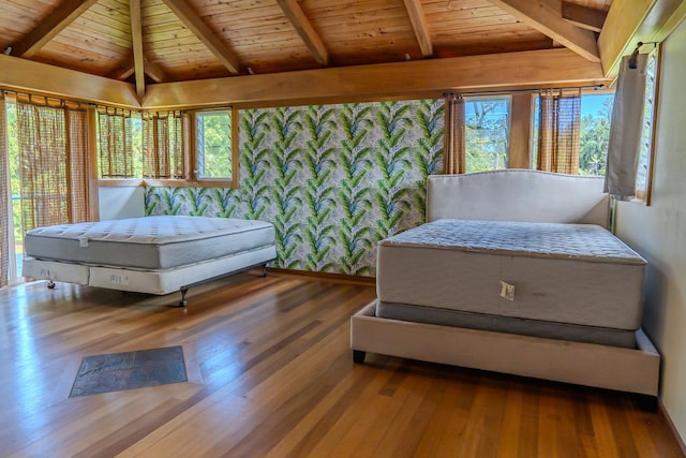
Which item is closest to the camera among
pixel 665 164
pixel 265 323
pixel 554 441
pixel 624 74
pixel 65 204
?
pixel 554 441

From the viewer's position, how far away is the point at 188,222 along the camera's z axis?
5242 mm

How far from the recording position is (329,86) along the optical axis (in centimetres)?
514

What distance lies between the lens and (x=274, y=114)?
5637 mm

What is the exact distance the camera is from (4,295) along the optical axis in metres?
4.47

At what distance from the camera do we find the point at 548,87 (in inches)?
172

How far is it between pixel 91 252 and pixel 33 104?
6.64 feet

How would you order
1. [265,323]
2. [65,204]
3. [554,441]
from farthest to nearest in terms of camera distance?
[65,204] > [265,323] > [554,441]

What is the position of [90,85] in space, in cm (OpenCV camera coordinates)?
(-296, -168, 546)

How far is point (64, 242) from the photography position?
435cm

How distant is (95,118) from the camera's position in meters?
5.75

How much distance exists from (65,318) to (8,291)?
4.52 feet

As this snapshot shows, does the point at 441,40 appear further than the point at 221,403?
Yes

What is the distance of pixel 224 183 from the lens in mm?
6004

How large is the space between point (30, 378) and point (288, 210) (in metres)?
3.39

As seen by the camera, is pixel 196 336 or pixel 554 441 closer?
pixel 554 441

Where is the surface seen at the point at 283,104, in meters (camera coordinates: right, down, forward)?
(-0.71, -1.49, 5.57)

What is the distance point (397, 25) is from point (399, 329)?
123 inches

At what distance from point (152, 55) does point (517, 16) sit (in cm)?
437

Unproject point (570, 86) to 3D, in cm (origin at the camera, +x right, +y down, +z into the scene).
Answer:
(210, -131, 429)

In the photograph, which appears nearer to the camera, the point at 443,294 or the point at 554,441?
the point at 554,441

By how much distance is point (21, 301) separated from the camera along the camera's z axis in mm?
4238

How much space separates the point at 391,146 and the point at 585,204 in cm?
199
